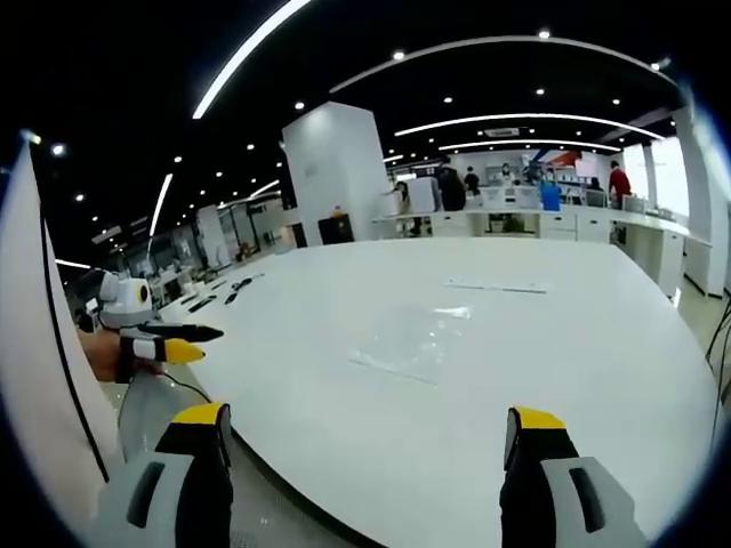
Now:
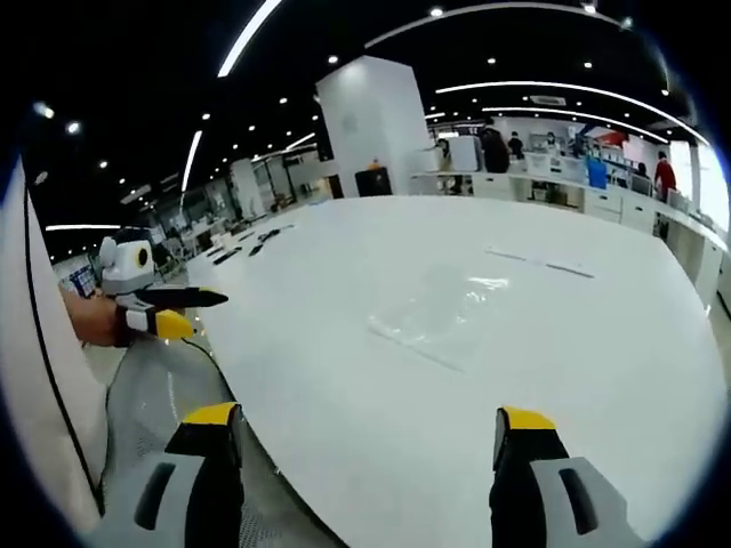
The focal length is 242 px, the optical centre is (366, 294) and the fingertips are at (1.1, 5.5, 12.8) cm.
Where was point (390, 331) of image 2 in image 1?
[367, 359]
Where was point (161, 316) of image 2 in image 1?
[170, 343]
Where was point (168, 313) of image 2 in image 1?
[176, 340]
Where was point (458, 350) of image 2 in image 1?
[432, 370]
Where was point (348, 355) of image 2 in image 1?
[334, 383]
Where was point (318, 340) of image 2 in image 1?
[304, 373]
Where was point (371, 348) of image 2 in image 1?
[353, 375]
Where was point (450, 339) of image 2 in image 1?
[424, 362]
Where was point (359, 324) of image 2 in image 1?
[339, 357]
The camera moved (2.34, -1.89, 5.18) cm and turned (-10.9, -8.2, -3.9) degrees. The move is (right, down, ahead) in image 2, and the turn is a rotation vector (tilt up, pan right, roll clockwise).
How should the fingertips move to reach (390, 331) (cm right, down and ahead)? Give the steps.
In image 1: (367, 359)
Lens distortion: too large to triangulate
Estimated depth: about 36.0 cm
Right of the camera = (x - centre x) * depth / focal length = (390 - 366) * 36.0 / 242 = 3.6 cm
Down from the camera = (y - centre y) * depth / focal length = (331 - 294) * 36.0 / 242 = 5.5 cm
From the fingertips = (right, down, depth) - fingertips = (3.6, 5.5, 36.0) - (1.1, 5.5, 12.8) = (2.5, 0.0, 23.2) cm
Would the fingertips close on that exact spot? no
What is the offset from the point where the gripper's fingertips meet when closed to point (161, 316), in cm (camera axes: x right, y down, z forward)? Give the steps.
In image 1: (170, 343)
Lens distortion: too large to triangulate
Estimated depth: about 18.7 cm
Right of the camera: about -21.7 cm
Down from the camera: about 2.3 cm
From the fingertips = (right, down, depth) - fingertips = (-21.7, 2.3, 18.7) - (1.1, 5.5, 12.8) = (-22.8, -3.2, 5.9) cm
Would the fingertips close on that exact spot? no
